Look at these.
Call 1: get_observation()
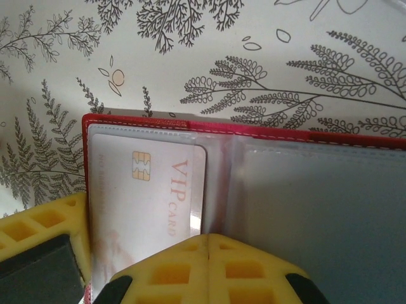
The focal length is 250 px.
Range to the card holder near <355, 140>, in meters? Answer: 0.072 meters.
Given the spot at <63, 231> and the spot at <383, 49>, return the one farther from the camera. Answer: The spot at <63, 231>.
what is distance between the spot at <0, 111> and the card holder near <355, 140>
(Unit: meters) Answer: 0.200 meters.
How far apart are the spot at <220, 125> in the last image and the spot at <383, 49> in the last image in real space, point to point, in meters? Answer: 0.052 meters.
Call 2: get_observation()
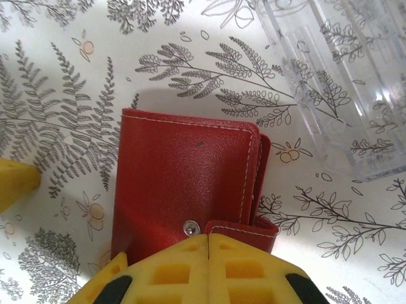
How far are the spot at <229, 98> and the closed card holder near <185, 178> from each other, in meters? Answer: 0.045 meters.
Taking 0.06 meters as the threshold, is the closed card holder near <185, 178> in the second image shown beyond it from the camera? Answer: Yes.
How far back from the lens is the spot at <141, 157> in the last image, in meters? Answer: 0.120 meters.
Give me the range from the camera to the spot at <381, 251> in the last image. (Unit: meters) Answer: 0.110 meters.
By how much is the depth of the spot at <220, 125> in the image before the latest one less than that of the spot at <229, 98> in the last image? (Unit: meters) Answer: 0.034 meters.
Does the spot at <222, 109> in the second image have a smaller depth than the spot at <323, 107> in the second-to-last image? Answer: No.
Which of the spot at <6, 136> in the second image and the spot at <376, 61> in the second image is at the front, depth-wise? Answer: The spot at <376, 61> in the second image.
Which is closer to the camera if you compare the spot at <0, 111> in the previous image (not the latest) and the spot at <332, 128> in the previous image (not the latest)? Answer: The spot at <332, 128> in the previous image (not the latest).
